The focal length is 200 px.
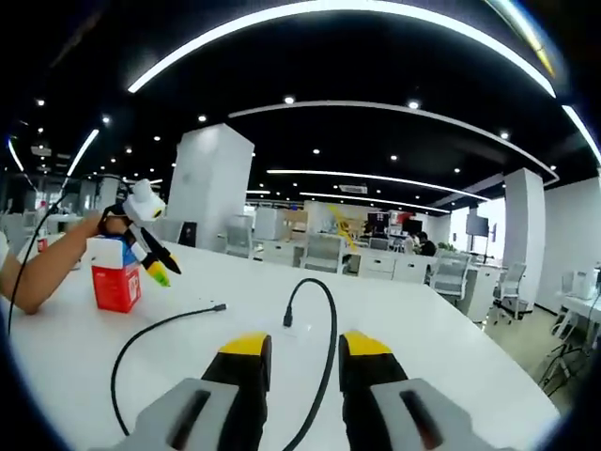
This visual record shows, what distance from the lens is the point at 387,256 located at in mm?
2039

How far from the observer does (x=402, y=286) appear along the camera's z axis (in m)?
0.766

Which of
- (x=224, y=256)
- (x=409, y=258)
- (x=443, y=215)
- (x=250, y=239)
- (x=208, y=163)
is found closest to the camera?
(x=224, y=256)

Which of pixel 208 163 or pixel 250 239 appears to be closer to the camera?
pixel 250 239

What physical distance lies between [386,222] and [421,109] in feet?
9.101

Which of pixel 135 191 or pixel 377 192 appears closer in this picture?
pixel 135 191

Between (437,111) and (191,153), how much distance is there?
3975mm

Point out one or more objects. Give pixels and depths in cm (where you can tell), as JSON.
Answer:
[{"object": "red carton", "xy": [115, 281]}, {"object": "loose plug", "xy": [217, 308], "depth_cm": 37.9}, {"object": "cable", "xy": [329, 362]}]

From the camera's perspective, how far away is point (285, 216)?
2675 mm

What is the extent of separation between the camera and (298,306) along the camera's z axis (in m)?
0.479

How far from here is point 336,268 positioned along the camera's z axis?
2.147 metres

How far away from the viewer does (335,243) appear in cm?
217.5

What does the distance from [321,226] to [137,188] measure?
463.5cm

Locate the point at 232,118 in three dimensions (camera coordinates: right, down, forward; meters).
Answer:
(-1.270, -2.145, 2.955)

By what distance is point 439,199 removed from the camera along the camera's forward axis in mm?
4787

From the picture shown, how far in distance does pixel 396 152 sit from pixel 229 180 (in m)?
3.289

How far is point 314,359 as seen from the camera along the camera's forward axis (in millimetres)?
266

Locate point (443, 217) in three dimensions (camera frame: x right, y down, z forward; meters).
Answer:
(4.182, -0.600, 4.802)
